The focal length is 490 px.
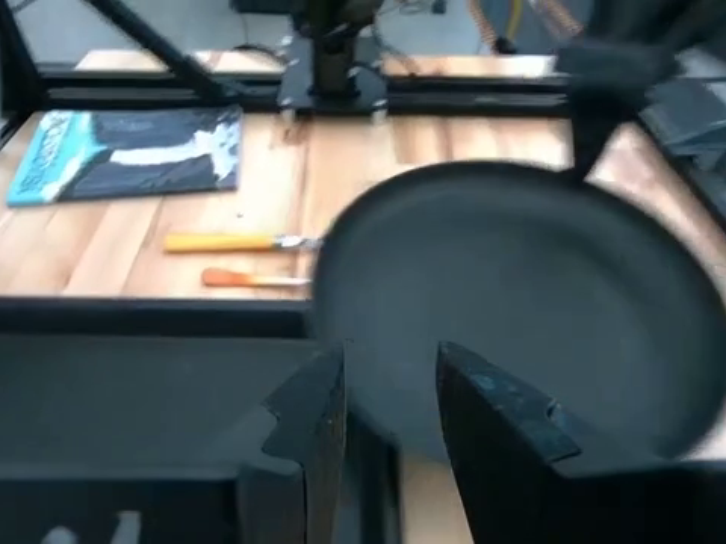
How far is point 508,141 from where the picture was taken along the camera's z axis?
0.560 m

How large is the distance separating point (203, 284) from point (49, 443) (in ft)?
0.497

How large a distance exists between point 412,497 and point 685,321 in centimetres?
20.5

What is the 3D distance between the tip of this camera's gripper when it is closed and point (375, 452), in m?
0.196

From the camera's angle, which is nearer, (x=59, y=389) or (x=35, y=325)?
(x=59, y=389)

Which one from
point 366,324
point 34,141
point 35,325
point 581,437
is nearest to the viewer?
point 581,437

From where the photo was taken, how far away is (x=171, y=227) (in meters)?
0.437

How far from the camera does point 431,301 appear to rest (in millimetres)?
344

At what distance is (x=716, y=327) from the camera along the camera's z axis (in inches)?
11.73

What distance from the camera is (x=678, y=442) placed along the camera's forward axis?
0.262 meters

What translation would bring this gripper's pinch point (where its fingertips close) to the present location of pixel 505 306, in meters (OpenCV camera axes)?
(0.093, 0.005, 0.237)

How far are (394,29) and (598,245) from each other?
3018mm

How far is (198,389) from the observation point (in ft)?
1.055

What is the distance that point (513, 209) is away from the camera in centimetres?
38.3

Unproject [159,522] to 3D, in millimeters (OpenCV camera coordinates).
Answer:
(-15, 18, 34)

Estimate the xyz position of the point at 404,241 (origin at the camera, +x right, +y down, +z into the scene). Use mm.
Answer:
(30, -23, 363)

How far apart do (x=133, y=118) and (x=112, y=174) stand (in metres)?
0.109

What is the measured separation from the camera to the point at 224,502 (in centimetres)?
3.4

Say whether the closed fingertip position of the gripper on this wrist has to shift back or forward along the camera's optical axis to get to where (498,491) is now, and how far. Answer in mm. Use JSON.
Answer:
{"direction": "back", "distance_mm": 37}

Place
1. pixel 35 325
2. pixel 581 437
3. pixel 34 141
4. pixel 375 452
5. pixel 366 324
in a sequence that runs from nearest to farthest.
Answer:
pixel 581 437 → pixel 375 452 → pixel 366 324 → pixel 35 325 → pixel 34 141

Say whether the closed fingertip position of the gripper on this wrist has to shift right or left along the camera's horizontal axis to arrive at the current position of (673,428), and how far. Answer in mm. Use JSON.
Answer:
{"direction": "right", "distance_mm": 165}

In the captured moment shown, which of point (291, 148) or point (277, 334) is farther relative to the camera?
point (291, 148)

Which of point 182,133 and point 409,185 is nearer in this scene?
point 409,185

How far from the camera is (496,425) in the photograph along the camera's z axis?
0.072m

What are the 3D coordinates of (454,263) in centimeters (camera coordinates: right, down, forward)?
(6.7, -0.6, 36.3)

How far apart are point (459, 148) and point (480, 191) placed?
0.178 metres

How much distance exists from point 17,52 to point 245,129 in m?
0.261
